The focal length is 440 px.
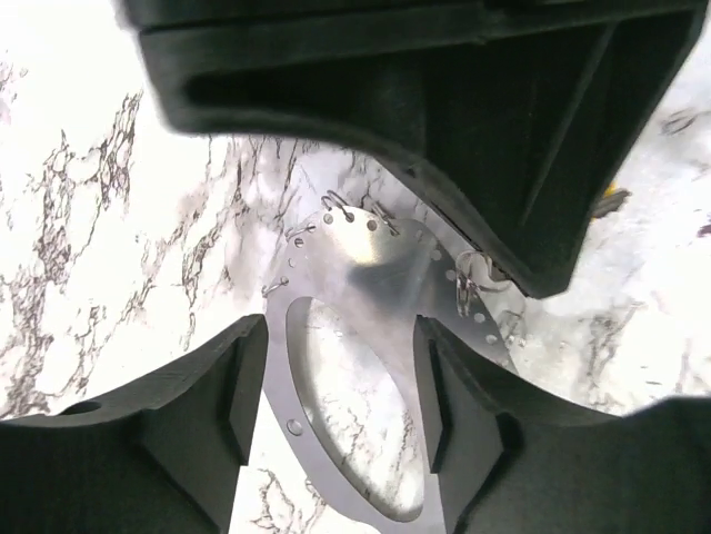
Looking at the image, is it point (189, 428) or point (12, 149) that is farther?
point (12, 149)

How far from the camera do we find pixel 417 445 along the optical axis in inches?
8.15

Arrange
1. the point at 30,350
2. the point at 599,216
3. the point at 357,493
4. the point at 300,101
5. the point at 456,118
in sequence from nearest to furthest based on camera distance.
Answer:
the point at 300,101 < the point at 456,118 < the point at 599,216 < the point at 357,493 < the point at 30,350

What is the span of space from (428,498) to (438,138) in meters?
0.182

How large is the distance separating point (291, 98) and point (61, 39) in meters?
0.272

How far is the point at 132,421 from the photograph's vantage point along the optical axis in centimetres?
6.3

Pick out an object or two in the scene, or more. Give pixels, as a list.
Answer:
- keyring (367, 261)

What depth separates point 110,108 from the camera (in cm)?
24.3

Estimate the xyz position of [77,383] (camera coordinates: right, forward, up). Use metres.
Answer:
(-0.164, 0.251, -0.064)

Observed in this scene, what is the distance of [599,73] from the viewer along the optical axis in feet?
0.296

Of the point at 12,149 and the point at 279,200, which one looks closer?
the point at 279,200

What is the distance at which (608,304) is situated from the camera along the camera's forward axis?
0.188m

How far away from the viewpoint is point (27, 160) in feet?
0.842

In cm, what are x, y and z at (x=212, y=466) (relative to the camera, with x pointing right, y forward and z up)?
(-3.2, 9.5, -4.2)

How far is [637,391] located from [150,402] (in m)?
0.193

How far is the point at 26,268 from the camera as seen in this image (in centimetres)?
25.8

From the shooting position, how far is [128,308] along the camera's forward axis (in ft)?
0.794

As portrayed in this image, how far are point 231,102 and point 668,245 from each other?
0.636 ft
